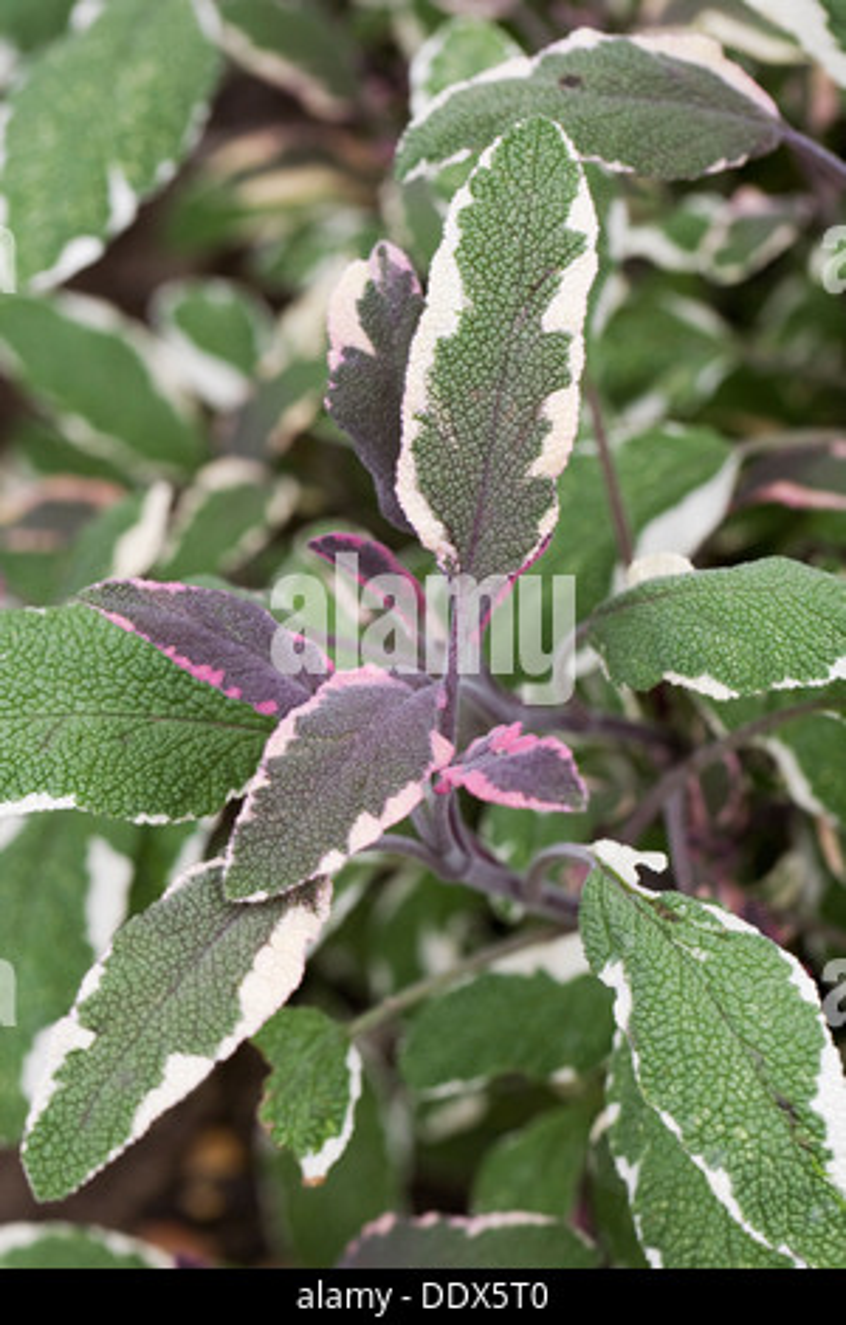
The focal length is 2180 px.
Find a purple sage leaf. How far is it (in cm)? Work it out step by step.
Pixel: (218, 641)
Edge pixels: (91, 587), (317, 686)
Apparent span = √((317 − 91)² + (686 − 587)²) = 247 px
Actual span ≈ 2.9 cm
Distance = focal length × actual span ÷ apparent span = 2180 × 2.9 ÷ 247 = 25.6 cm
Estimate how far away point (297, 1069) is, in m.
0.288
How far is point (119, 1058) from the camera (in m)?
0.250
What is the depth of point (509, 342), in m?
0.250
